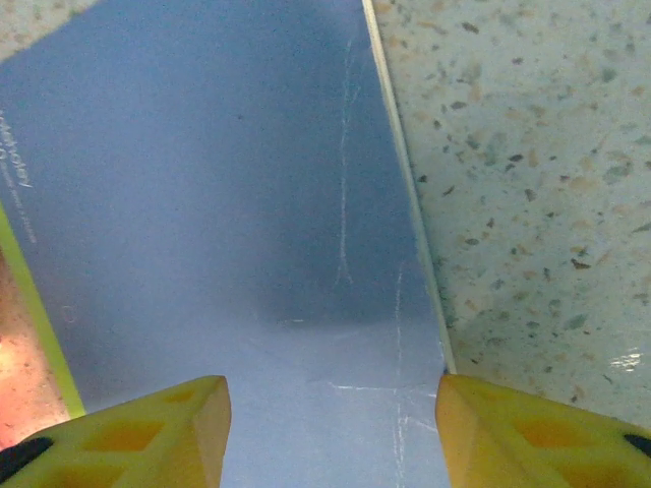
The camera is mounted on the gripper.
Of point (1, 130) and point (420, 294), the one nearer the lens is point (420, 294).
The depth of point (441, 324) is 9 centimetres.
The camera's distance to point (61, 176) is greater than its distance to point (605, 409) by 5 centimetres.
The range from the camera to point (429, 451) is 10 centimetres.
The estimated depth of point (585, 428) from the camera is 6 centimetres.
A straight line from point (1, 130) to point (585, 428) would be 19 centimetres long.
